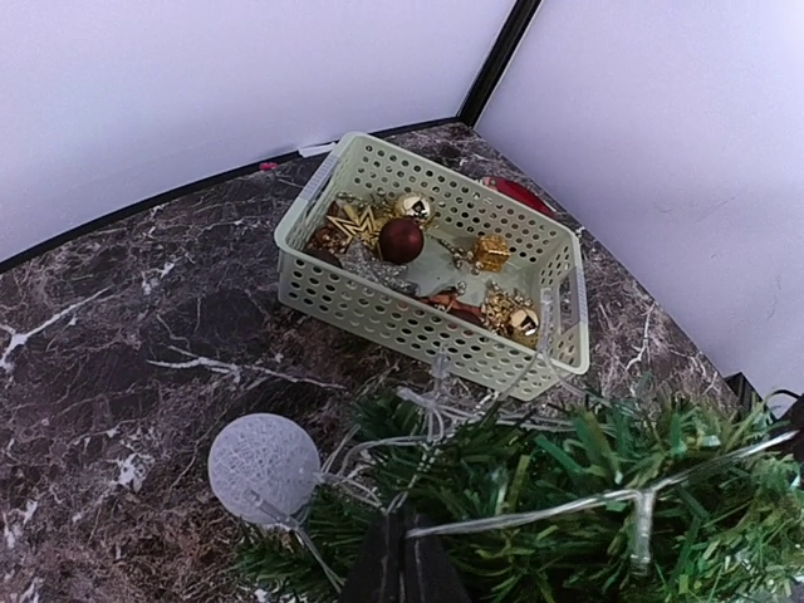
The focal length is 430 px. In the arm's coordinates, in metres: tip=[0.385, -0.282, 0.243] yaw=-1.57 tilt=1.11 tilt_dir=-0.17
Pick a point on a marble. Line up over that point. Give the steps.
Marble: at (146, 332)
Spot straight below the gripper: (295, 567)
Gap right in the picture ≈ -0.150 m
Gap up in the picture ≈ 0.171 m
Picture right, in the arm's axes = (cos(yaw), sin(yaw)) = (cos(-1.57), sin(-1.57)) = (0.001, -1.000)
Picture up, in the arm's axes = (-sin(yaw), cos(yaw)) = (1.000, 0.001)
Move = gap right * picture right + gap up * picture up = -0.150 * (0.001, -1.000) + 0.171 * (1.000, 0.001) = (0.171, 0.150) m
New position = tip + move = (0.385, -0.282) + (0.171, 0.150) = (0.556, -0.132) m
Length of the move = sqrt(0.171^2 + 0.150^2) = 0.227 m
Lined up before moving (within 0.02 m)? 0.227 >= 0.02, so no
